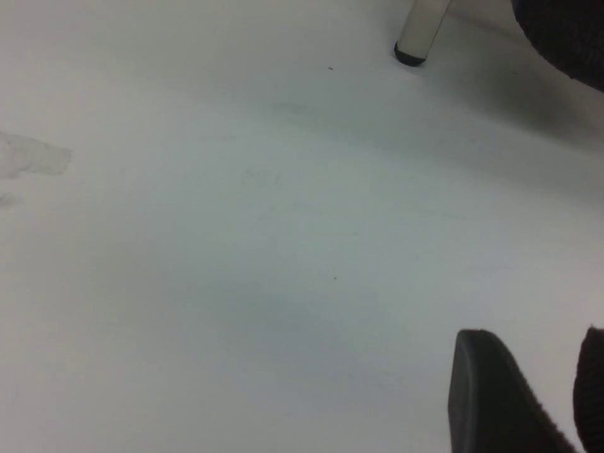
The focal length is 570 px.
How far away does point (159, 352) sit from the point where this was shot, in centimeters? 20.9 cm
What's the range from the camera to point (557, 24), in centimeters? 28.1 cm
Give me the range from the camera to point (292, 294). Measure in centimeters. 24.2 cm
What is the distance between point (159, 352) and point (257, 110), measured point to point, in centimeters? 15.5 cm
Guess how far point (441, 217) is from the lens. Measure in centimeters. 29.9 cm
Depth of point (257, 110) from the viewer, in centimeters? 31.5 cm
